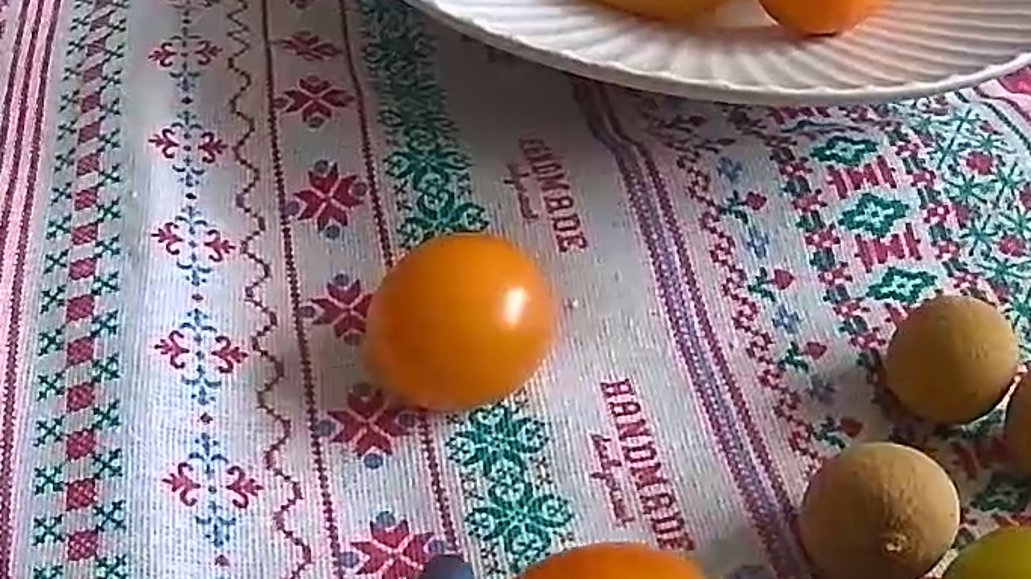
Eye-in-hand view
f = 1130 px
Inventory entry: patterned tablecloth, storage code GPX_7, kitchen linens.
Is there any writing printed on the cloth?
Yes, there is.
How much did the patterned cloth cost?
I can't tell the cloth's price from a photo.
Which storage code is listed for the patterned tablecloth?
The storage code listed for the patterned tablecloth is GPX_7.
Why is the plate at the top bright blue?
It isn't blue; it's white.
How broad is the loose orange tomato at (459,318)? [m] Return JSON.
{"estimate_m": 0.036}
